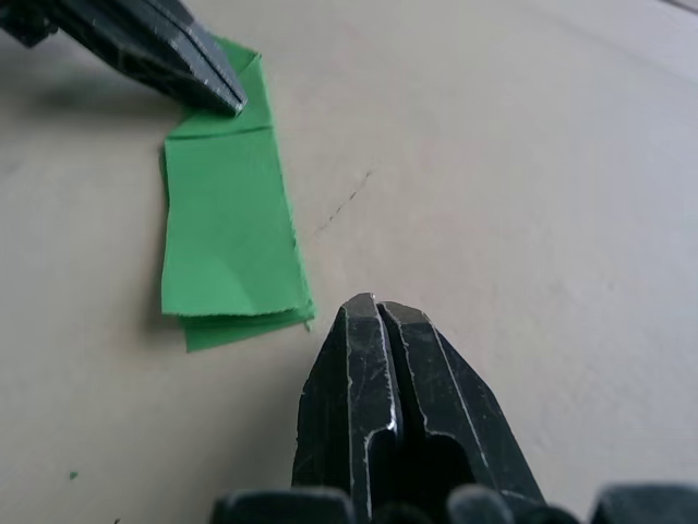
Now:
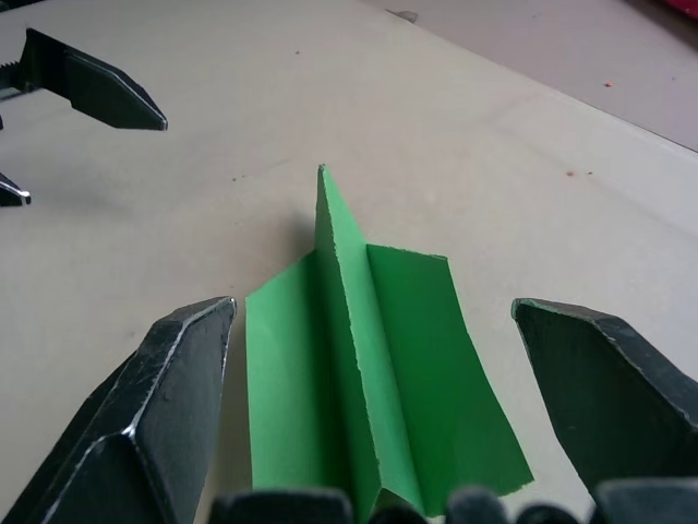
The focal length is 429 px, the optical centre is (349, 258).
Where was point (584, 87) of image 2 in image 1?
out of view
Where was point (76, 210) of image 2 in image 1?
out of view
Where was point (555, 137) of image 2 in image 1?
out of view
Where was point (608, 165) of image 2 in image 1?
out of view
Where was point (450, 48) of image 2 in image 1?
out of view
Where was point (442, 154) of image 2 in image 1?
out of view
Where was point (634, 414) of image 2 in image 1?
on the gripper
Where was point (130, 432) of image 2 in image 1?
on the gripper
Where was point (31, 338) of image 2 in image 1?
out of view
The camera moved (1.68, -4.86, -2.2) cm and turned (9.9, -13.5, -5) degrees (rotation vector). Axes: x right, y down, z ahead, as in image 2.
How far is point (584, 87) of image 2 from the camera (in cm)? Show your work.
Same point in image 1: out of view, so can't triangulate
Depth ≈ 23.0 cm
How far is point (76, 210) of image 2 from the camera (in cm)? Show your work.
Same point in image 1: out of view, so can't triangulate
Depth ≈ 22.9 cm
